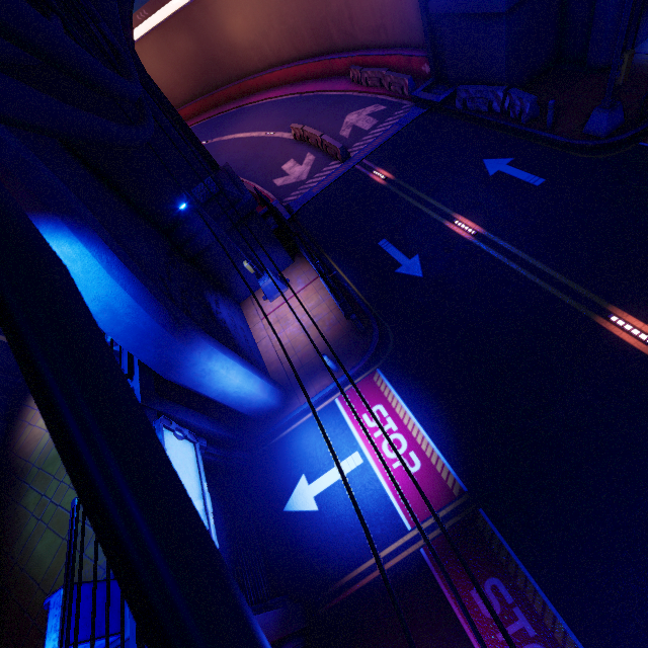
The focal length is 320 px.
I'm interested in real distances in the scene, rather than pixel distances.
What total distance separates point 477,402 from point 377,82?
21.6 metres

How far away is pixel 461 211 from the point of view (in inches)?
515

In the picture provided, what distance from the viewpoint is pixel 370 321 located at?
12.0m

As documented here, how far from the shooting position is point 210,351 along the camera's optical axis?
8.85m

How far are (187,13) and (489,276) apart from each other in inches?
1414

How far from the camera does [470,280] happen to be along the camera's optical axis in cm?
1130

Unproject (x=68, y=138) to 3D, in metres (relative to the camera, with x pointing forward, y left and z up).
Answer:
(1.67, 1.32, 0.96)

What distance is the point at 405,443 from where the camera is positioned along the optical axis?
9500 millimetres

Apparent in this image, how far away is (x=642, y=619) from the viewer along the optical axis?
20.0 feet

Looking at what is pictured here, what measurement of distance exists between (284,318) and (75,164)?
27.9 ft

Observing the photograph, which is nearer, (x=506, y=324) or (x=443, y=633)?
(x=443, y=633)

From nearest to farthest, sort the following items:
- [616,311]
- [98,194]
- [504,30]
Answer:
1. [616,311]
2. [98,194]
3. [504,30]

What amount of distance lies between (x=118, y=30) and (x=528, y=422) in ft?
50.2

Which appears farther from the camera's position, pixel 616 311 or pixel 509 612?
pixel 616 311

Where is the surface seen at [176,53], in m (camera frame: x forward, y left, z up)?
(32.22, 14.65, 26.93)

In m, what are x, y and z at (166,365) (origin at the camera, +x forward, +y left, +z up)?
(8.40, 4.08, -1.06)

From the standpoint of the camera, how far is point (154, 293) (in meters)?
7.99

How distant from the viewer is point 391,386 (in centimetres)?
1059

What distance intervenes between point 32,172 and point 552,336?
13.4 m

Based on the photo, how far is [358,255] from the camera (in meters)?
14.3

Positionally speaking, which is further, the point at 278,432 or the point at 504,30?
the point at 504,30

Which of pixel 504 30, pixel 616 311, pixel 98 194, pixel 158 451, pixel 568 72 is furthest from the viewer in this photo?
pixel 568 72

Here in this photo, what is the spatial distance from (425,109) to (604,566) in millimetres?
19939
